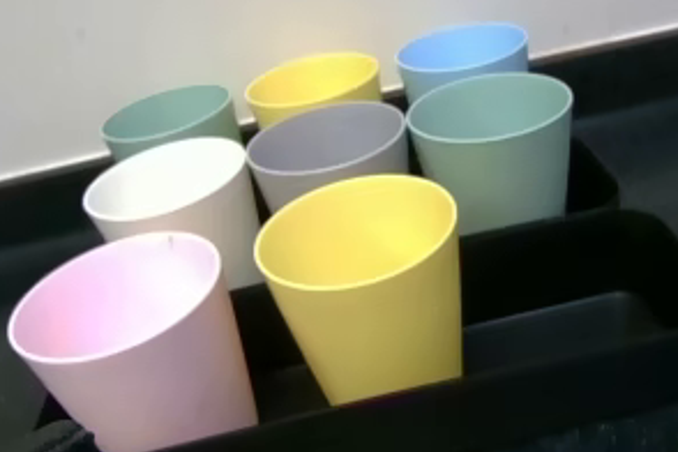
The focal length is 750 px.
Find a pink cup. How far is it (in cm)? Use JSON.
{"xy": [132, 390], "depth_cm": 24.3}
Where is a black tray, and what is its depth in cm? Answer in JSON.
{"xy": [586, 289], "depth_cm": 34.4}
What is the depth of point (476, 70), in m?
0.381
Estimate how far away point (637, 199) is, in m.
0.413
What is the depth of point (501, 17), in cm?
47.2
